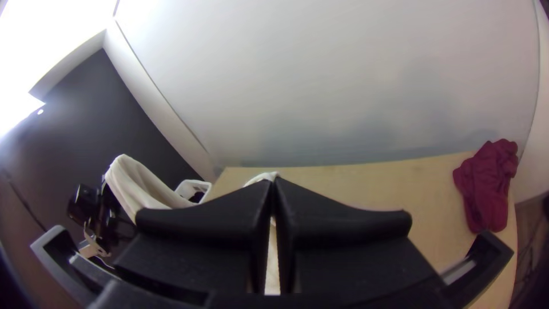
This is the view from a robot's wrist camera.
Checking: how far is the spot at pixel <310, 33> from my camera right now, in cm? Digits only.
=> 51.7
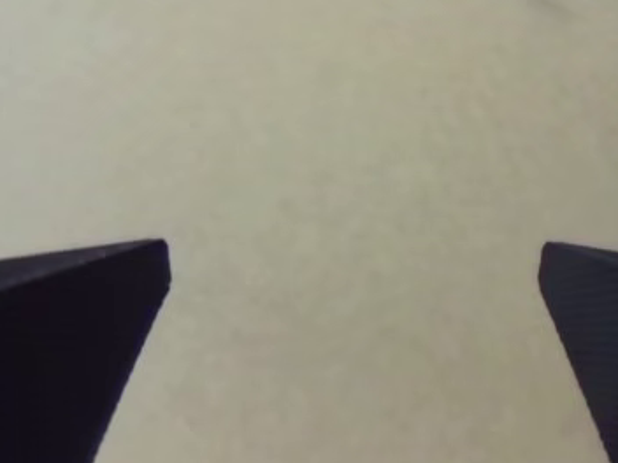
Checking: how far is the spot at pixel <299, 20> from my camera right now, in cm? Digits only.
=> 38.4
